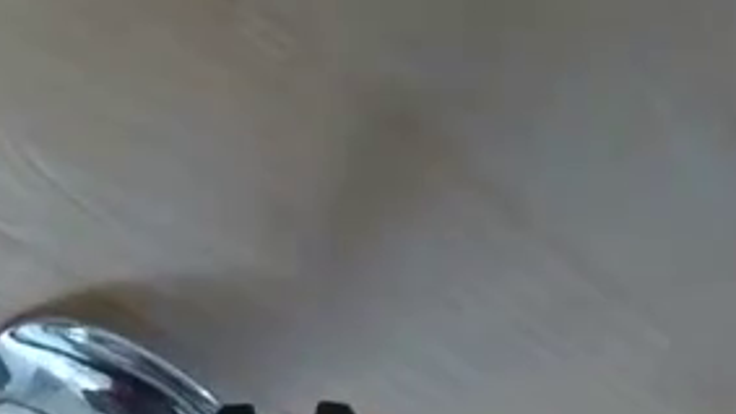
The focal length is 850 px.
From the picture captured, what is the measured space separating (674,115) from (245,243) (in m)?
0.053

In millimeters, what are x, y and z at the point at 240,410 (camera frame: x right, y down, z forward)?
(-15, 23, 94)

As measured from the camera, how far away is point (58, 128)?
0.101 metres

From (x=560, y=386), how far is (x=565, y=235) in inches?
1.12

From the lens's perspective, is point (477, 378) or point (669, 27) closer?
point (669, 27)

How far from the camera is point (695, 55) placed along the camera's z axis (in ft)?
0.324

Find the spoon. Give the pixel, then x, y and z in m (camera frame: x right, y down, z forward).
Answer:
[97,410], at (-0.041, 0.031, 0.123)

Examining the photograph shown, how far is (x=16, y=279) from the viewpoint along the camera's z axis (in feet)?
0.379

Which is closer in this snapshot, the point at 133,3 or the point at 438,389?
the point at 133,3

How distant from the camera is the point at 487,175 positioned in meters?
0.107

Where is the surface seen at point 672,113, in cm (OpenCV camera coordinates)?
(3.3, -1.0, 10.3)

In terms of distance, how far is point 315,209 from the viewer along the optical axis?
0.109 meters

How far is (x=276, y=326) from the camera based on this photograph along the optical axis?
0.400 feet

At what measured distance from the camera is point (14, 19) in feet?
0.303

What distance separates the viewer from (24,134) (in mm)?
101

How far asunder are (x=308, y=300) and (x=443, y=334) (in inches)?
0.79

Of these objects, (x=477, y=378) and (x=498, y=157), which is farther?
(x=477, y=378)
